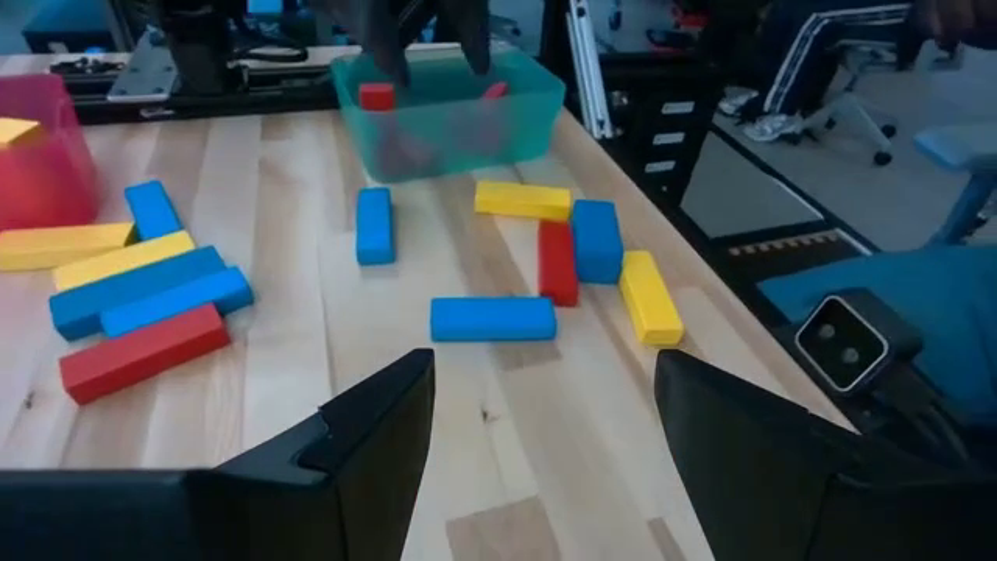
Prompt: If the yellow block at pixel column 659, row 328 were shoved sideways into the red block at pixel column 109, row 366, which side of the yellow block at pixel column 659, row 328 would take the hit, right or left, as the camera sees it?
Response: left

Prompt: If the image were rotated by 180 degrees, would the blue block at pixel column 78, row 304 lie to the left or right of the yellow block at pixel column 659, row 328?
Response: right

Prompt: Turned upside down by a half turn, would the image show the blue block at pixel column 78, row 304 in its right half?
Response: yes

